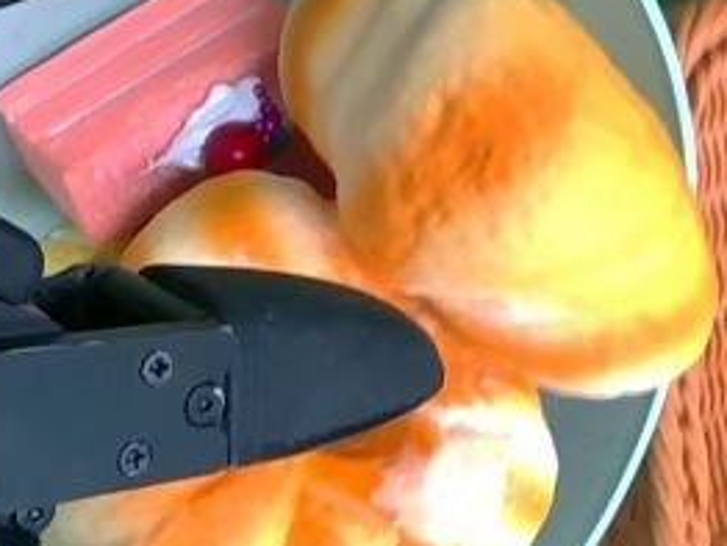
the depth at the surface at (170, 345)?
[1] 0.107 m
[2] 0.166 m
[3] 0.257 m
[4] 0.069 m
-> 1
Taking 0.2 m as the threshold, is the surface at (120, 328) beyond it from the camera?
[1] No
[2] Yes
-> 1
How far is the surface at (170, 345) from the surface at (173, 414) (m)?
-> 0.008 m
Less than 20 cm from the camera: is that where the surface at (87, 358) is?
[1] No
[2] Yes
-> 2
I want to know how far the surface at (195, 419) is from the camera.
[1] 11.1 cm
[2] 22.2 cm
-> 1
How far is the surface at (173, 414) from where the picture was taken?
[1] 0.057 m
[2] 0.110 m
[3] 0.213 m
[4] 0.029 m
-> 2
